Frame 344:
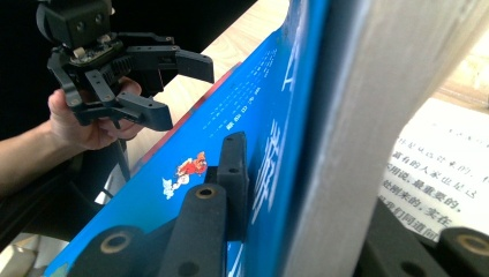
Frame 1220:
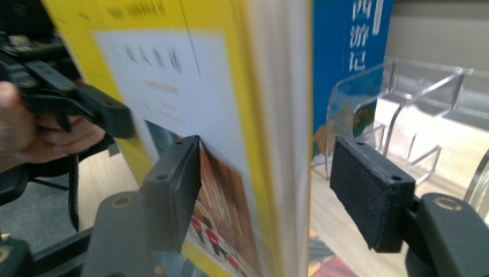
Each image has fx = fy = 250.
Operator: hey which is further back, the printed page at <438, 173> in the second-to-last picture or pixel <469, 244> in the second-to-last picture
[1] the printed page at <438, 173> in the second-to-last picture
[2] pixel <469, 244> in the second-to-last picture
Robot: [1] the printed page at <438, 173> in the second-to-last picture
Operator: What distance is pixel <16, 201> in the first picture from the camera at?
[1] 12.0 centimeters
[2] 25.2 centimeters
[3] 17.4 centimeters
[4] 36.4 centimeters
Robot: [4] 36.4 centimeters
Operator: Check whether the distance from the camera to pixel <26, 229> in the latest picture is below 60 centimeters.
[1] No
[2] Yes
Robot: [1] No
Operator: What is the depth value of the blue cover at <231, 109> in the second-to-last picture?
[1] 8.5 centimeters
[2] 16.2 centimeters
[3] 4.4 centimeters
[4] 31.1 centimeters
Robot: [2] 16.2 centimeters
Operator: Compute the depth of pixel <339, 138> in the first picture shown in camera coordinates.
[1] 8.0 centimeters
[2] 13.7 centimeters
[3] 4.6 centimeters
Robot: [3] 4.6 centimeters
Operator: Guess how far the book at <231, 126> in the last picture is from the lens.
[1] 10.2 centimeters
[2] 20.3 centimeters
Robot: [1] 10.2 centimeters
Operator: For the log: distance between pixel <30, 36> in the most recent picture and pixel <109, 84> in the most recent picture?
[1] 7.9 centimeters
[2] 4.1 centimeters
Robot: [1] 7.9 centimeters
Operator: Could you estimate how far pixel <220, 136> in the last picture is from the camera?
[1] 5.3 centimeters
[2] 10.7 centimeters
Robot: [2] 10.7 centimeters
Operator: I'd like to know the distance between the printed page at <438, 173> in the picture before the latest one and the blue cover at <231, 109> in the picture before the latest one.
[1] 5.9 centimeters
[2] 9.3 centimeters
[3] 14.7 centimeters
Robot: [3] 14.7 centimeters
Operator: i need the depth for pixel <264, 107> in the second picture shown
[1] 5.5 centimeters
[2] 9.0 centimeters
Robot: [2] 9.0 centimeters
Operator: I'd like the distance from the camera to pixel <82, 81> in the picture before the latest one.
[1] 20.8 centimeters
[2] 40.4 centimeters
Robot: [1] 20.8 centimeters
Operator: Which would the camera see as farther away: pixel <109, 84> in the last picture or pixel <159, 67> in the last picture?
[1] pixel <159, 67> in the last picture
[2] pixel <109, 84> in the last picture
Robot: [2] pixel <109, 84> in the last picture
